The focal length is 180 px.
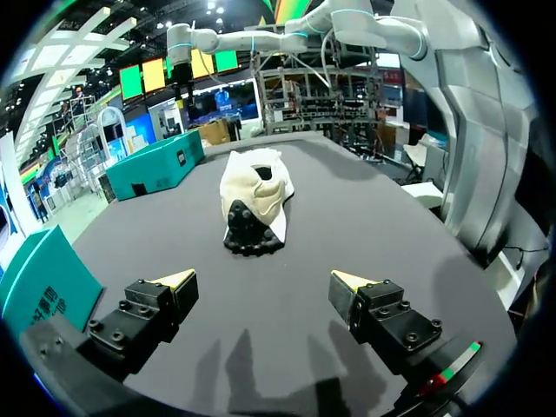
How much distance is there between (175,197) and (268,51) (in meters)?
2.35

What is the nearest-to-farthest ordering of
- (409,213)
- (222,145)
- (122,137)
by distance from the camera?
(409,213) < (222,145) < (122,137)

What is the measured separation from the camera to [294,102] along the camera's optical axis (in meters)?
2.16

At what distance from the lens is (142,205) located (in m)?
0.46

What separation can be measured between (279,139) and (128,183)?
737 mm

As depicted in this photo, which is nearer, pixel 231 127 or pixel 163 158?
pixel 163 158

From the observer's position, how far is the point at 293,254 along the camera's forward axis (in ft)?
0.80

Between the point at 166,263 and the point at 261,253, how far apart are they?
157mm

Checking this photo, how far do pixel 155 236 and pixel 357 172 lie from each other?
50.7 centimetres

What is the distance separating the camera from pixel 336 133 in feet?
8.04

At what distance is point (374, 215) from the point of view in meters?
0.28

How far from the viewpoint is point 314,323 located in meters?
0.15

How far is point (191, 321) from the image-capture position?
0.548 feet

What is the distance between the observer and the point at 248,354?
133mm

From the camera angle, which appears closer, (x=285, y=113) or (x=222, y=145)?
(x=222, y=145)

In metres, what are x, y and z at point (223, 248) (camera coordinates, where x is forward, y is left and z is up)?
(0.272, 0.074, -0.063)

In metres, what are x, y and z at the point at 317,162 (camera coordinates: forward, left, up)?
(0.548, -0.141, 0.143)

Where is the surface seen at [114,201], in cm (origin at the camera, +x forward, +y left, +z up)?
(56.2, 66.4, 2.9)

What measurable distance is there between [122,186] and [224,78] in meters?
5.39

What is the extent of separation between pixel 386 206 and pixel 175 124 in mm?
5798

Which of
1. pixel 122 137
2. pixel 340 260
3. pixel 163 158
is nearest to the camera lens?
pixel 340 260

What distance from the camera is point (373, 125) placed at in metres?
2.38

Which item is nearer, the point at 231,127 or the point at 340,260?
the point at 340,260
